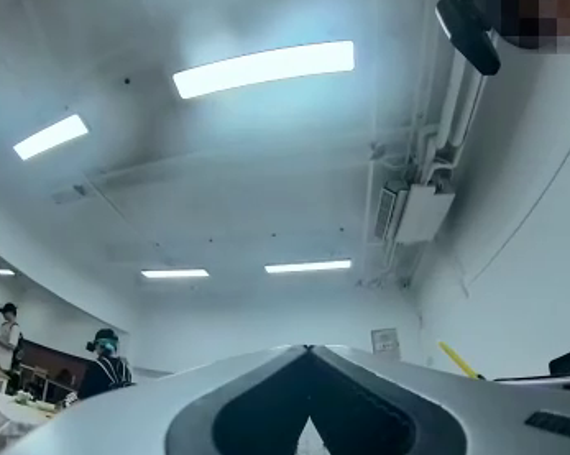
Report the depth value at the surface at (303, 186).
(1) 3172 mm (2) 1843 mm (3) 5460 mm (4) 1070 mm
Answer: (1)
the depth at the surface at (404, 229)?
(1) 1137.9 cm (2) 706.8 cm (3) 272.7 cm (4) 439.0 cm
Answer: (3)
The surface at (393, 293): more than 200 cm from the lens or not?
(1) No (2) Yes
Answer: (2)
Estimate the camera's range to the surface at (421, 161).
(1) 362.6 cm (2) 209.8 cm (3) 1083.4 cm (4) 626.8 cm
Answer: (2)
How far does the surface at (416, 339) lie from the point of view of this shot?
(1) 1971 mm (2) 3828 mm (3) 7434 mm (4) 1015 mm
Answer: (2)
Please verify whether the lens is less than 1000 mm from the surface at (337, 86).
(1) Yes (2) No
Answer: (2)
